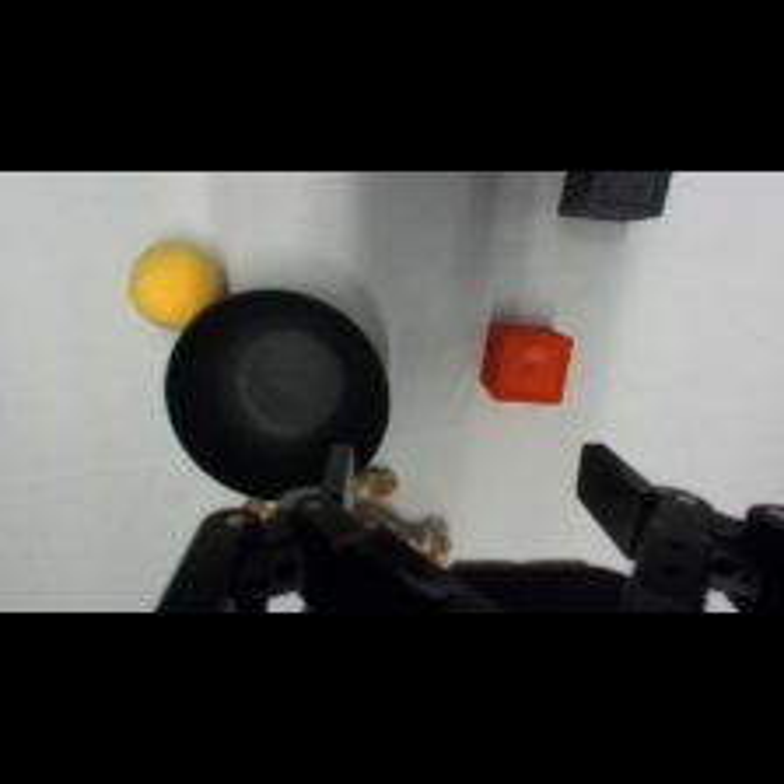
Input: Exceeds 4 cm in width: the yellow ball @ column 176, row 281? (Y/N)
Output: Y
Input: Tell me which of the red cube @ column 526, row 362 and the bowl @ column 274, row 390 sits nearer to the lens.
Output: the red cube
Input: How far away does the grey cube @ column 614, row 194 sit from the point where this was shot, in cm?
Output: roughly 29.3 cm
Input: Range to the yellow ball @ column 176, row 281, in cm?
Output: roughly 31.0 cm
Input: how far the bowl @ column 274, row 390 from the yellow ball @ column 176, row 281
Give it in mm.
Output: roughly 120 mm
